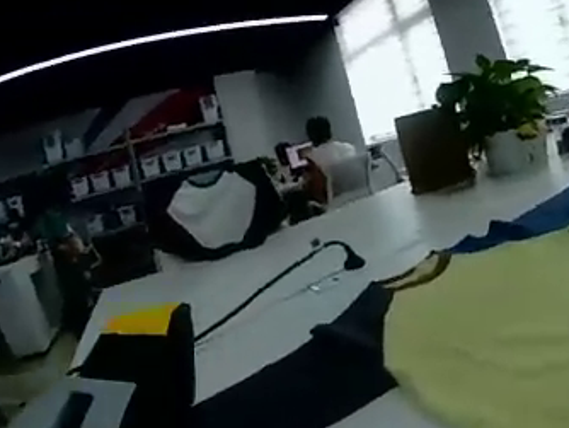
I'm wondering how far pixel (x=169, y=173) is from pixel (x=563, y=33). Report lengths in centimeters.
483.7
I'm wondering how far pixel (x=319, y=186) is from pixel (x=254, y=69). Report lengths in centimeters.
336.8
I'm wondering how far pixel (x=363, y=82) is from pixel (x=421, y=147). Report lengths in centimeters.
345.1
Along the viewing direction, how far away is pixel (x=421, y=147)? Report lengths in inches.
40.8
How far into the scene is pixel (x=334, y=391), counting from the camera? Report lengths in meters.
0.301
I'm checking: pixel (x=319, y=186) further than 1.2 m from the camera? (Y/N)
Y
